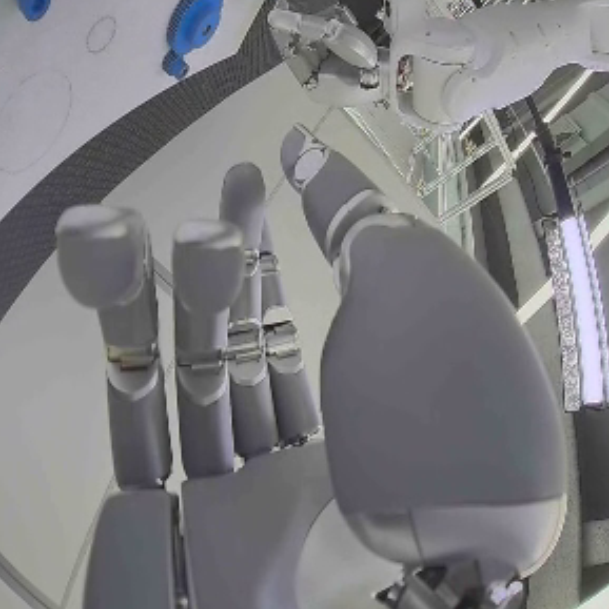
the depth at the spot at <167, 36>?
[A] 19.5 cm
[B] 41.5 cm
[A]
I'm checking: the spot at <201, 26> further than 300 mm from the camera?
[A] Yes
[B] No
[B]
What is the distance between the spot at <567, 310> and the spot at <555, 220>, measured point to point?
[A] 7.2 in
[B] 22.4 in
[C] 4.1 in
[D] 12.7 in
[A]
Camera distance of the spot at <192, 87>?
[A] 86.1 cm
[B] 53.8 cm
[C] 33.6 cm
[C]
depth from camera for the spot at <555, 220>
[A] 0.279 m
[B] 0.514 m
[B]
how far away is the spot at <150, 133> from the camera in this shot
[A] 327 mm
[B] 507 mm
[A]
